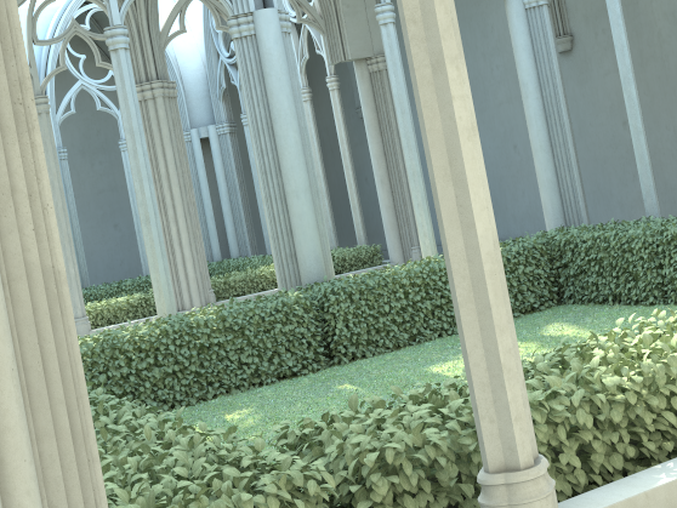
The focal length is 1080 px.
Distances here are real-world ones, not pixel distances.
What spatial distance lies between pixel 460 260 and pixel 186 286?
521 inches

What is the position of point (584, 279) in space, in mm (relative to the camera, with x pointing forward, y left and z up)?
(12292, -2831, -297)

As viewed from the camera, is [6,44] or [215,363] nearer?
[6,44]

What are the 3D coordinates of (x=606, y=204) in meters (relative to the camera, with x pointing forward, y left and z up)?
(19.77, -4.99, 0.92)

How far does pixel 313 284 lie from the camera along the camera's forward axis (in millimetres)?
11961

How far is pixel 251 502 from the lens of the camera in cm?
359

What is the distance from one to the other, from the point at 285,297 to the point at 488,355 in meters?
8.13

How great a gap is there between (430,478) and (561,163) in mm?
10330

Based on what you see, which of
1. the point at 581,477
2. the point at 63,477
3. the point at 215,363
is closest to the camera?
the point at 63,477

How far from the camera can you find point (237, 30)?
12194 mm

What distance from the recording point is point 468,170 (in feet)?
11.5

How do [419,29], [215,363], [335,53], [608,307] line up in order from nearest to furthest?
[419,29] → [215,363] → [608,307] → [335,53]

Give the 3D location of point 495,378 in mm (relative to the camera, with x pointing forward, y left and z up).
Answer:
(3543, -516, -409)

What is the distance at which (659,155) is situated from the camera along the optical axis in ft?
59.8

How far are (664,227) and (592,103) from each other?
9084 mm

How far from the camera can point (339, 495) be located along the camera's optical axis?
3916 mm

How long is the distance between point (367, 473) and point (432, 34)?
153cm

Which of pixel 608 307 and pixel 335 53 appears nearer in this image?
pixel 608 307

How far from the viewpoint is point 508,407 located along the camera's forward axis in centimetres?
353

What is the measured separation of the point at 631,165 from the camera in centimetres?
1891

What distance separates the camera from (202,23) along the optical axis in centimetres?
2656

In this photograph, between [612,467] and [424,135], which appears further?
[612,467]

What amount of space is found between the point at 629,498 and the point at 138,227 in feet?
72.2
